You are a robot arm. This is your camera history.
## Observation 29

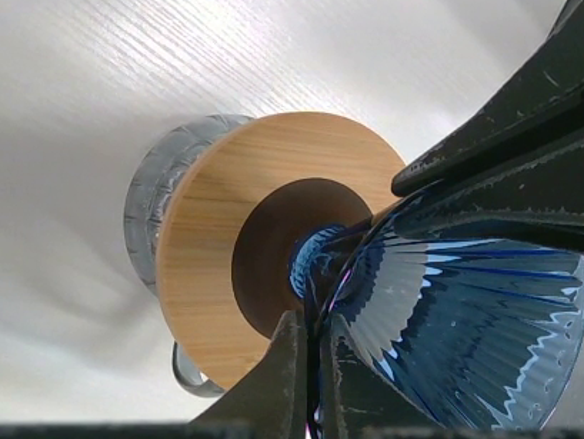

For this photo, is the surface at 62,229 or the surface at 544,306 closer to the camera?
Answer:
The surface at 544,306.
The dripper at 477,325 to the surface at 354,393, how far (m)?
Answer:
~0.106 meters.
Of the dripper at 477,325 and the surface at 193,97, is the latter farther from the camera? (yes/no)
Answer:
Yes.
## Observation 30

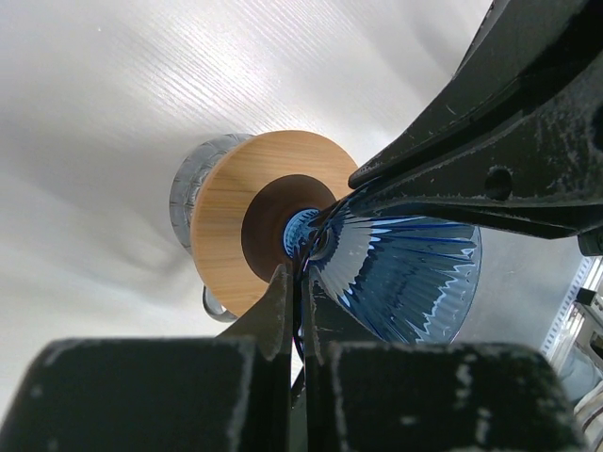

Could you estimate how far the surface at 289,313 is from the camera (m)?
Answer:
~0.095 meters.
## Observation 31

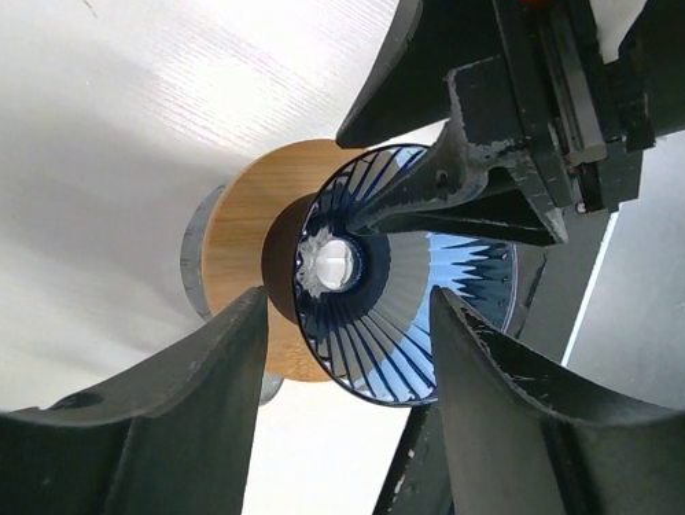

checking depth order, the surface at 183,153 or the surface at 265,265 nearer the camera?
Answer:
The surface at 265,265.
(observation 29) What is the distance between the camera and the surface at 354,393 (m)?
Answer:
~0.088 meters.
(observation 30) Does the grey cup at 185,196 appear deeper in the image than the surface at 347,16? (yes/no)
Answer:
No.
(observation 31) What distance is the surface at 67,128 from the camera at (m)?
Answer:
~0.304 meters.
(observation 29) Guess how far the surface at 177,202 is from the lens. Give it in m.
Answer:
~0.201 meters.
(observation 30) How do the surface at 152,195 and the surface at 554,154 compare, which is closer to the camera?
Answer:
The surface at 554,154.
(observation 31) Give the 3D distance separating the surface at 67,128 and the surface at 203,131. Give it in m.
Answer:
~0.076 meters.
